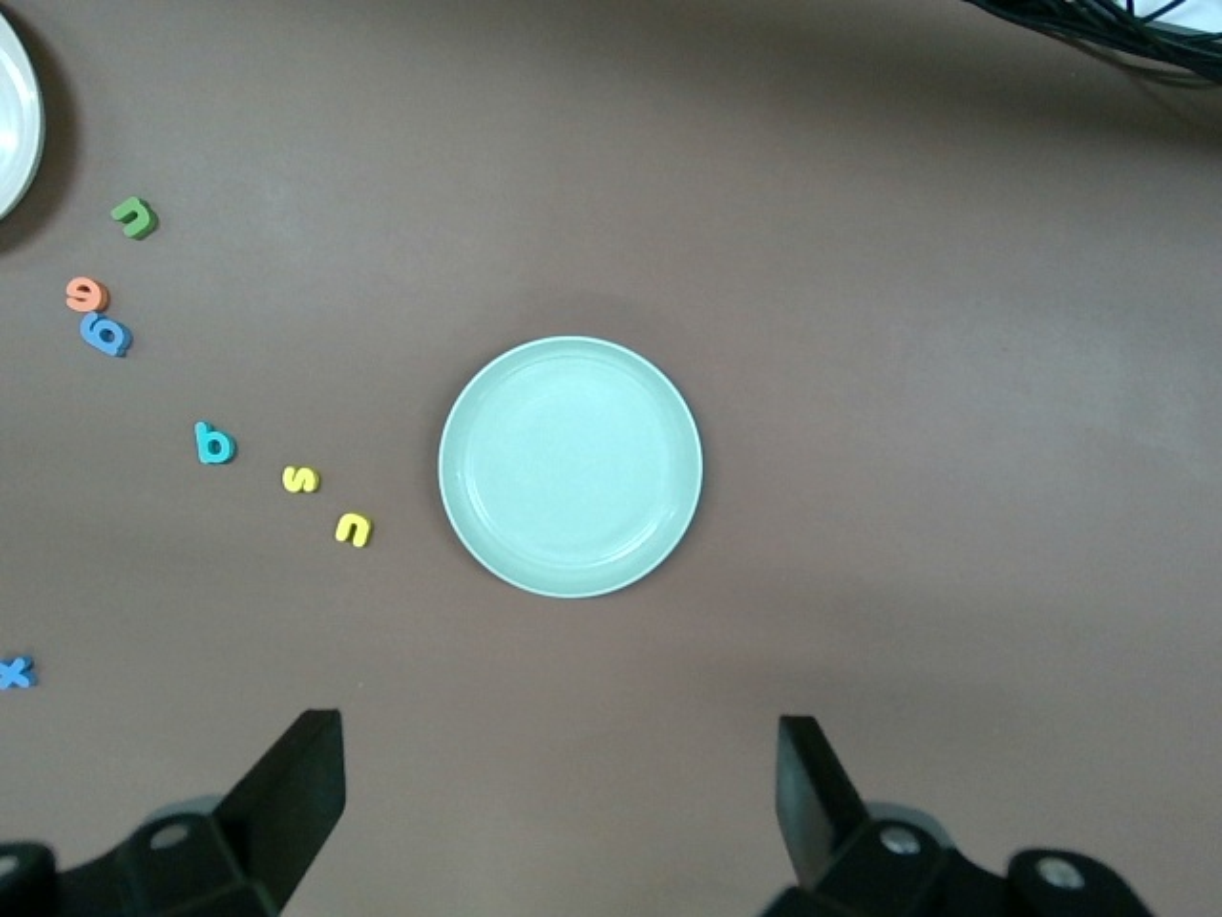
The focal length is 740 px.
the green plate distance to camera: 578 mm
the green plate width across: 200 mm
